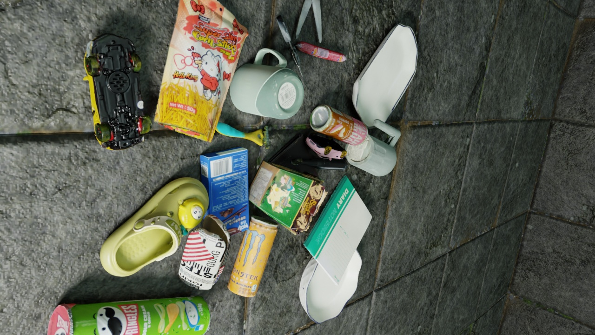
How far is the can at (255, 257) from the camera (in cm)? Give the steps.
Edges: (263, 218), (238, 295)
Physical size ≈ 15.4 cm
Size in pixels = √((263 - 238)² + (295 - 218)²) = 81 px
Focal length ≈ 430 px
Depth = focal length · physical size / size in pixels = 430 · 15.4 / 81 = 81.8 cm
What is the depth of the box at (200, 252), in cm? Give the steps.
Edges: (216, 216), (195, 287)
Physical size ≈ 12.1 cm
Size in pixels = √((216 - 195)² + (287 - 216)²) = 74 px
Depth = focal length · physical size / size in pixels = 430 · 12.1 / 74 = 70.3 cm
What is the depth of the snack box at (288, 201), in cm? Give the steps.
Edges: (254, 178), (317, 212)
Physical size ≈ 13.4 cm
Size in pixels = √((317 - 254)² + (212 - 178)²) = 72 px
Depth = focal length · physical size / size in pixels = 430 · 13.4 / 72 = 80.0 cm
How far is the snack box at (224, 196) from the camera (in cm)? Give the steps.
Edges: (228, 149), (231, 235)
Physical size ≈ 15.2 cm
Size in pixels = √((231 - 228)² + (235 - 149)²) = 86 px
Depth = focal length · physical size / size in pixels = 430 · 15.2 / 86 = 76.0 cm
